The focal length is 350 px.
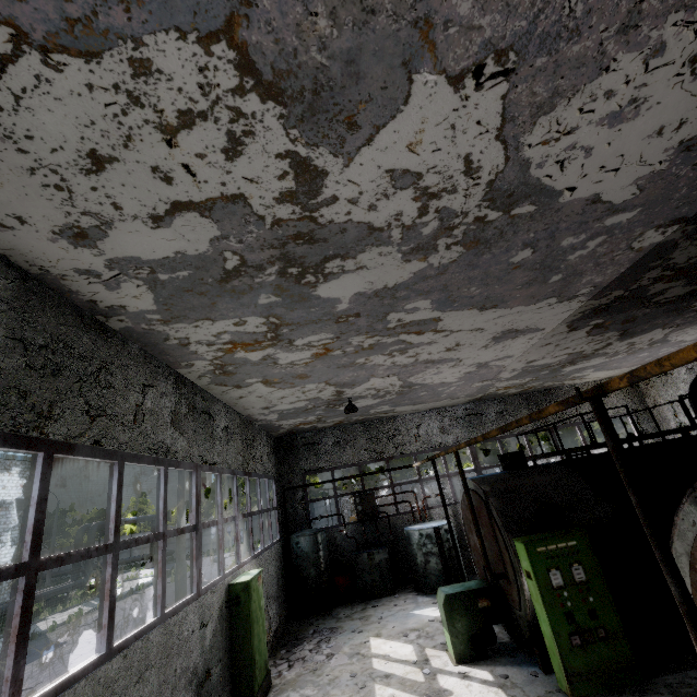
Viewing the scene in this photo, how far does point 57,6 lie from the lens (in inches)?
81.4

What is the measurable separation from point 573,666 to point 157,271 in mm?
9388

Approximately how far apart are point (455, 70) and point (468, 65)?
0.10m

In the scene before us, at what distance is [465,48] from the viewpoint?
2.66m

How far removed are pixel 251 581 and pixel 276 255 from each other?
7.97 metres

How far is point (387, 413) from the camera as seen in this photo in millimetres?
16031

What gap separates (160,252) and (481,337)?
7.22 m

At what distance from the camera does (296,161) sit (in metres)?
3.29

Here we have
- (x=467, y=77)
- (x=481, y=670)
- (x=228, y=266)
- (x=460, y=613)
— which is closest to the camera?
(x=467, y=77)

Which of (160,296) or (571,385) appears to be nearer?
(160,296)

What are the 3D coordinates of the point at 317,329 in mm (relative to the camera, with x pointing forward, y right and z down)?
(6683, -598, -363)

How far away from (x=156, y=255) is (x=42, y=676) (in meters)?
17.2

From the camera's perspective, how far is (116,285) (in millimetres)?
4487

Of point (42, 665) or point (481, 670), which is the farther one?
point (42, 665)

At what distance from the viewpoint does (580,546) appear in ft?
22.7

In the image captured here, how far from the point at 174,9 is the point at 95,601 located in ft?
113

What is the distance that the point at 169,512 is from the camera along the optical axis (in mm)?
47231

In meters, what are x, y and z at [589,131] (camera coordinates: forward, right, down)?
(3.56, 2.45, -2.21)

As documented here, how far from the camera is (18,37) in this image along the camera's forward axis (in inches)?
85.2

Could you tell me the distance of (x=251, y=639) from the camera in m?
7.76

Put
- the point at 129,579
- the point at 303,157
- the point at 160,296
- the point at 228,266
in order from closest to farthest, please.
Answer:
the point at 303,157 < the point at 228,266 < the point at 160,296 < the point at 129,579

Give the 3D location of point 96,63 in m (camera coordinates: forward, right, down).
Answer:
(2.35, -1.69, -1.91)

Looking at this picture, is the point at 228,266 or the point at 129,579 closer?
the point at 228,266
